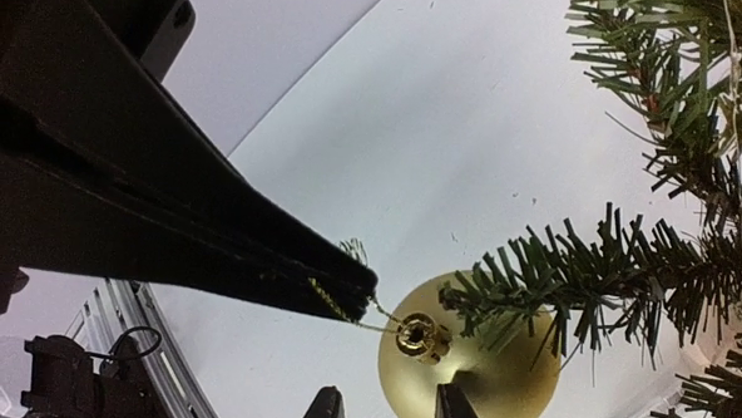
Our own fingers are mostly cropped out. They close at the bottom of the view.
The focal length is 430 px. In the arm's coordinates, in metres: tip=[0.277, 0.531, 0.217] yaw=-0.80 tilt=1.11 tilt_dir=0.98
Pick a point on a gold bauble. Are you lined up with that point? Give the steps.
Gold bauble: at (424, 353)
Where the gripper would land if it went straight down: (410, 409)
Offset right in the image ~ 0.008 m
Offset up in the image ~ 0.013 m
Image right, in the arm's axes = (cos(yaw), sin(yaw)) = (cos(-0.80), sin(-0.80)) = (0.697, -0.717)
Image up, in the arm's axes = (-sin(yaw), cos(yaw)) = (0.717, 0.697)
Move = offset right * image right + offset up * image up = 0.008 * (0.697, -0.717) + 0.013 * (0.717, 0.697) = (0.015, 0.003) m
Target = tip + move = (0.277, 0.531) + (0.015, 0.003) = (0.292, 0.534) m
Length of the move = sqrt(0.015**2 + 0.003**2) = 0.015 m
Lined up (within 0.02 m)? 0.015 < 0.02, so yes
